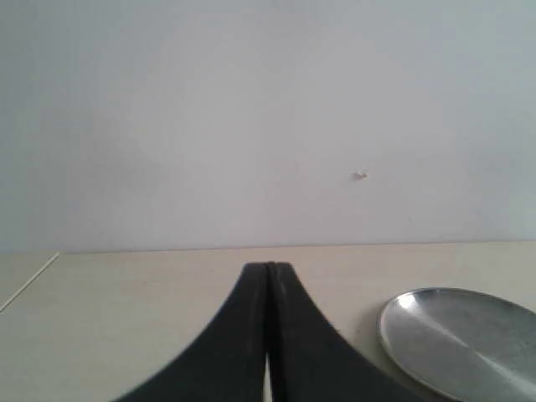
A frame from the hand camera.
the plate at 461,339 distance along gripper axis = 10.5 in
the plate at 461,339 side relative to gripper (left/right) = Right
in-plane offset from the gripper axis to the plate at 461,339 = Right by 8.4 in; down by 9.9 in
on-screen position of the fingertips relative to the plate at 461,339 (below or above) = Above
